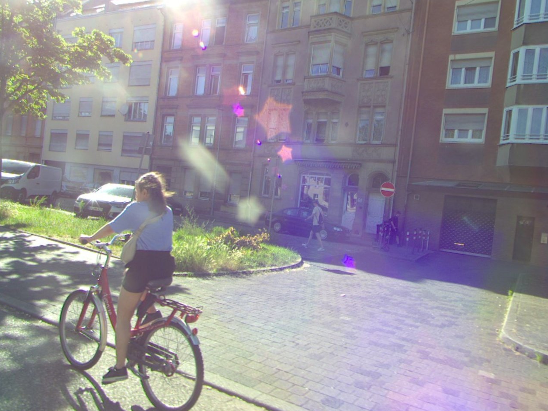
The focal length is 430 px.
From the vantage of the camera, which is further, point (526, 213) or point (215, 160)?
point (215, 160)

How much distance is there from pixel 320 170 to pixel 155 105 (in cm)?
1527

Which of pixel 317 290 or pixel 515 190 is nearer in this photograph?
pixel 317 290

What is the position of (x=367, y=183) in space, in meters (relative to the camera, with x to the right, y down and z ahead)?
(5.27, -1.23, 23.79)

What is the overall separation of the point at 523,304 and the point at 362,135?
17667 mm

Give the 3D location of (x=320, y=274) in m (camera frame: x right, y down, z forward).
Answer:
(1.17, 1.64, 10.51)

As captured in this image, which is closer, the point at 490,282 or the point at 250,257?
the point at 250,257

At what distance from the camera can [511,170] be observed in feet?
63.7

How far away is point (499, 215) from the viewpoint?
1996cm

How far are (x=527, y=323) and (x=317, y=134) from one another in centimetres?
2107

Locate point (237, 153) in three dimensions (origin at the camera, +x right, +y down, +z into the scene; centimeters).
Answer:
(-246, -342, 2947)

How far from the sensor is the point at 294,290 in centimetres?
815

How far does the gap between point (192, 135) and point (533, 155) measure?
73.1 ft

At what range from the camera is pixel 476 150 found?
20.6m

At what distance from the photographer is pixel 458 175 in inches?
827

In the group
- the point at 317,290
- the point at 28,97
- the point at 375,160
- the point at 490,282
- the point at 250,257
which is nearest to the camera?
the point at 317,290

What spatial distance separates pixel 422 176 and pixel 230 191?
1343 cm

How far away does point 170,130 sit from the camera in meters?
33.1

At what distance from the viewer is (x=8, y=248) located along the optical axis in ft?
29.3

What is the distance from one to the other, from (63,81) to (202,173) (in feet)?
58.7

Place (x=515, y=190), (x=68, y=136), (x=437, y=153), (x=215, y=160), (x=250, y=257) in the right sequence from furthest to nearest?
(x=68, y=136)
(x=215, y=160)
(x=437, y=153)
(x=515, y=190)
(x=250, y=257)

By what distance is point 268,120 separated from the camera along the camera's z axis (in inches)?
1115

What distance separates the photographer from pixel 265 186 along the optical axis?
2877 centimetres
